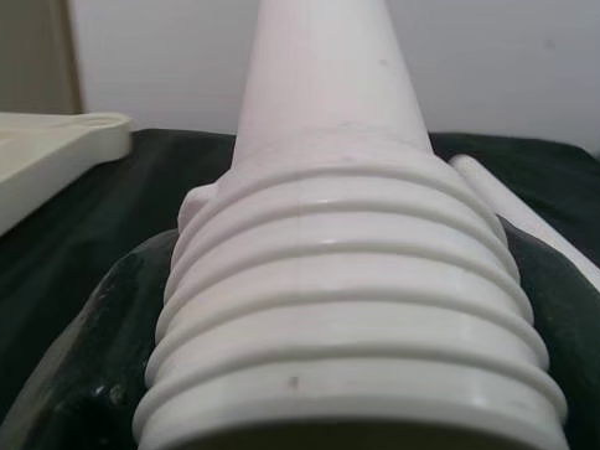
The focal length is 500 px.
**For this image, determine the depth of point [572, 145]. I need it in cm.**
Looks like 51.8 cm.

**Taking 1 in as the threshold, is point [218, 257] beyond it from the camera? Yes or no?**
Yes

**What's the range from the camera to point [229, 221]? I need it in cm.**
Its depth is about 6.1 cm.

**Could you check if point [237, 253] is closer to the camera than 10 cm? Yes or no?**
Yes

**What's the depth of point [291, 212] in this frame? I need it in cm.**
Close to 5.8 cm.

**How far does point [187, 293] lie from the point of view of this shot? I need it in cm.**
6.0 cm from the camera.

